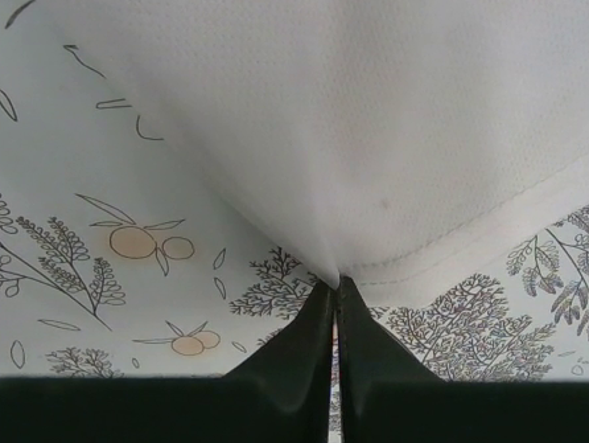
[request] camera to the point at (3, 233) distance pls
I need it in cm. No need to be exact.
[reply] Looks like 12 cm.
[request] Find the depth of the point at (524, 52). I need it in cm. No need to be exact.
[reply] I'd estimate 11 cm.
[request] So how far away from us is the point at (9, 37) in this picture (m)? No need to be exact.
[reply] It's 0.09 m away.
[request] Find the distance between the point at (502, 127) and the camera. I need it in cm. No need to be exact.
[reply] Somewhere near 12 cm.
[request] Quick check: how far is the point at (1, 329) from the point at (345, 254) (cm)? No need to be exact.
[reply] They're about 10 cm apart.
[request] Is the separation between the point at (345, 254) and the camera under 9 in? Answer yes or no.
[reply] yes
